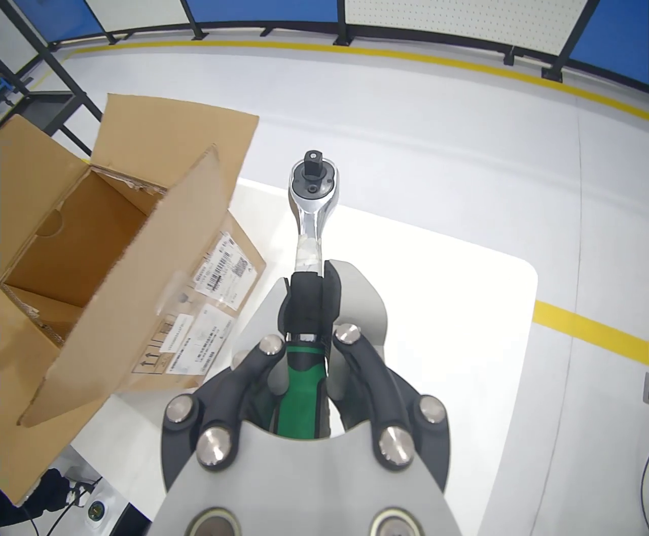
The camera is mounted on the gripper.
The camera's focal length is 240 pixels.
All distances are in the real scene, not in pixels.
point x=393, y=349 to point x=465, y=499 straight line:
7.8 inches
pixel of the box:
x=66, y=242
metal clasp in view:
False
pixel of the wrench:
x=311, y=204
